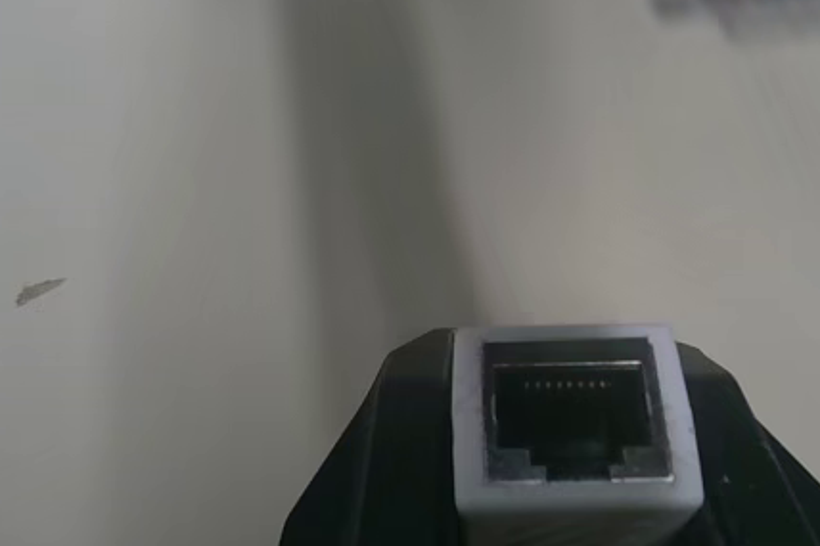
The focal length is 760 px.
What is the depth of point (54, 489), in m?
0.10
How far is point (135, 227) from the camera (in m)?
0.12
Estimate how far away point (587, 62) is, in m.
0.13
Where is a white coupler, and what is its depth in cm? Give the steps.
Pixel: (577, 435)
Opposite edges: (455, 467), (698, 462)
Size in pixels = √((698 − 455)² + (467 − 462)²) = 243 px
Real size ≈ 2.1 cm
Distance = focal length × real size / size in pixels = 760 × 2.1 / 243 = 6.6 cm
